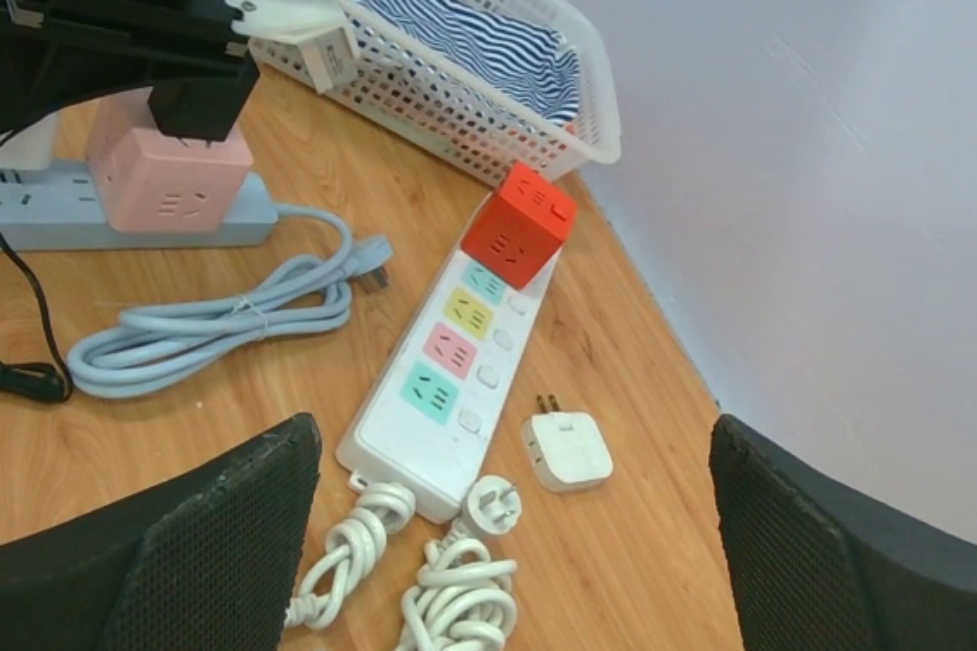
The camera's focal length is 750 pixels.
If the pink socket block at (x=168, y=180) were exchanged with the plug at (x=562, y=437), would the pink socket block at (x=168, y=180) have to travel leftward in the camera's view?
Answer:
no
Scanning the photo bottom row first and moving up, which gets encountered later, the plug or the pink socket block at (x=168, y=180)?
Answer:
the pink socket block
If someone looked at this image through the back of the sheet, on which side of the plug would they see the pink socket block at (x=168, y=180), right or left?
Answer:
right
